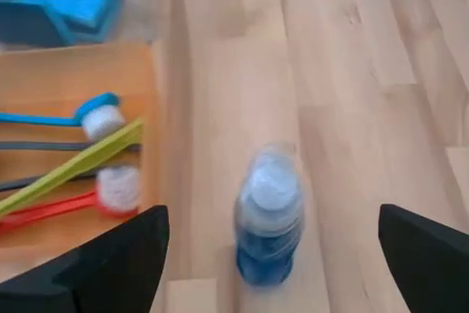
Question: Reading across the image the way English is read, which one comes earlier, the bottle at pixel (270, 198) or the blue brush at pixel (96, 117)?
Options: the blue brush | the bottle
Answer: the blue brush

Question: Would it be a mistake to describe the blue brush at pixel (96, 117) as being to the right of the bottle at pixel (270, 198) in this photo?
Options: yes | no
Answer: yes

